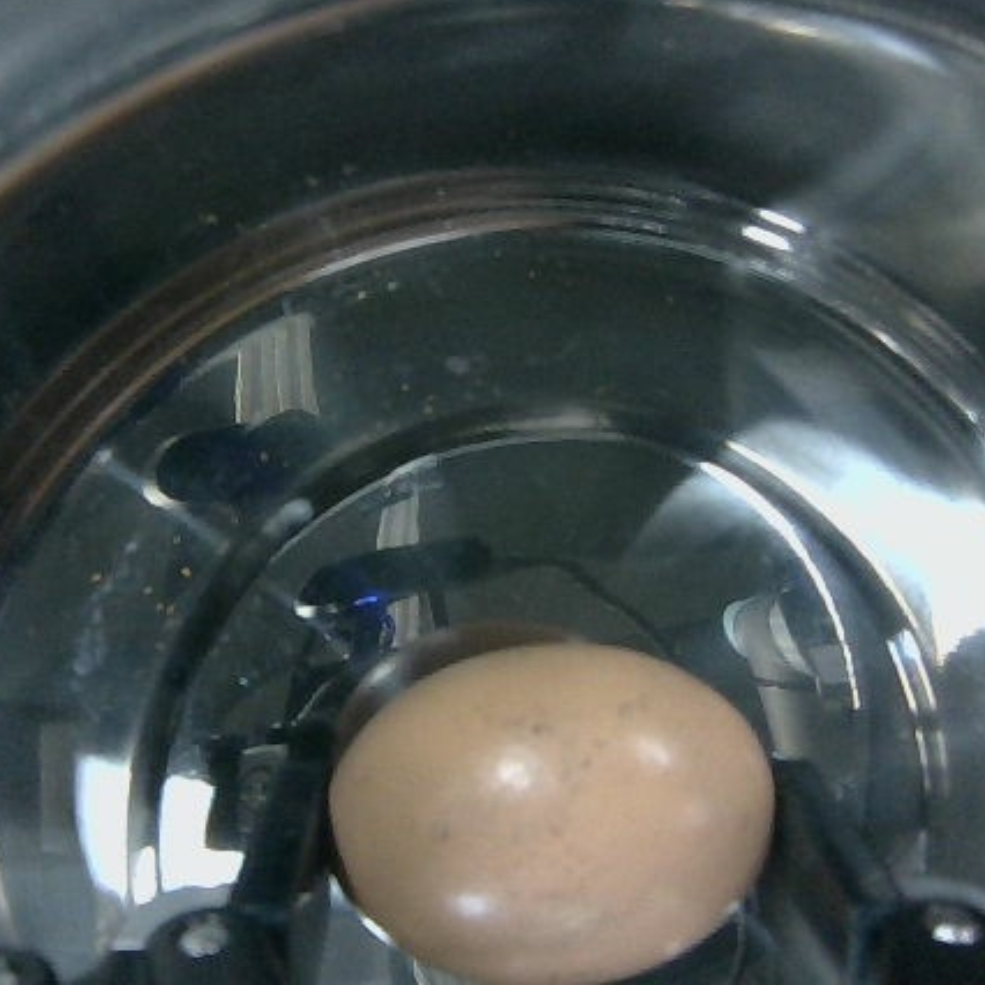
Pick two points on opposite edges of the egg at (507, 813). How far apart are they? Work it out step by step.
Real size ≈ 5.8 cm
Opposite edges: (331, 813), (771, 813)
Size in the image = 771 − 331 = 440 px
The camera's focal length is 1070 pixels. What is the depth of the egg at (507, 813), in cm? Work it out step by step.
Depth = focal length × real size / size in the image = 1070 × 5.8 / 440 = 14.1 cm
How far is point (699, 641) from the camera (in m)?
0.178
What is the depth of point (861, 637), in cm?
18.1
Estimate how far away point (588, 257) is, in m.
0.169
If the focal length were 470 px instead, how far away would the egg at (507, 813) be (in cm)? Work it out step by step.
Depth = focal length × real size / size in the image = 470 × 5.8 / 440 = 6.2 cm
